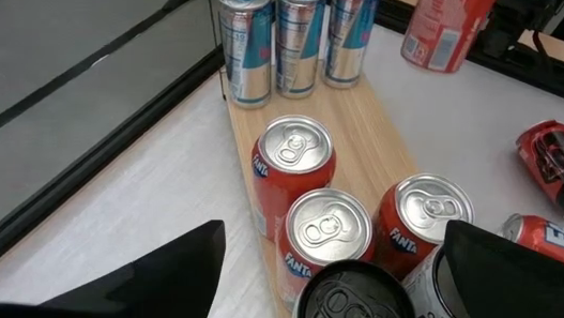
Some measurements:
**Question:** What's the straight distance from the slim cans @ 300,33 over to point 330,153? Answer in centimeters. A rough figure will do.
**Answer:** 18 cm

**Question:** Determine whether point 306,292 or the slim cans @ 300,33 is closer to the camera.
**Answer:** point 306,292

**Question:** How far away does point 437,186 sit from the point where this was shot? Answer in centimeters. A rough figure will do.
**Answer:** 23 cm

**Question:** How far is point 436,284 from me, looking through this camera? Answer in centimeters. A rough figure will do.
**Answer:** 16 cm

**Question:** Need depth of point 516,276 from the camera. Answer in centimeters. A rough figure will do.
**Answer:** 7 cm

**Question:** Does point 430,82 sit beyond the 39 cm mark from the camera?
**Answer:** yes

